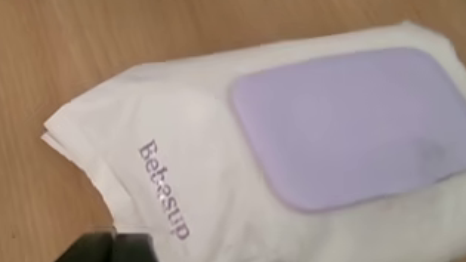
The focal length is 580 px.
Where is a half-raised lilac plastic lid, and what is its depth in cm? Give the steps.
Position in the image: (354, 128)
Edge pixels: (347, 54), (379, 195)
Span in the image = √((379 − 347)² + (195 − 54)²) = 145 px
Actual span ≈ 6.8 cm
Depth = focal length × actual span ÷ span in the image = 580 × 6.8 ÷ 145 = 27.2 cm
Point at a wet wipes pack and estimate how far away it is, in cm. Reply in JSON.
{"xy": [299, 176], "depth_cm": 23.5}
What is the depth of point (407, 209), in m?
0.252
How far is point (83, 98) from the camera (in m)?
0.278
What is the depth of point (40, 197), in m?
0.297
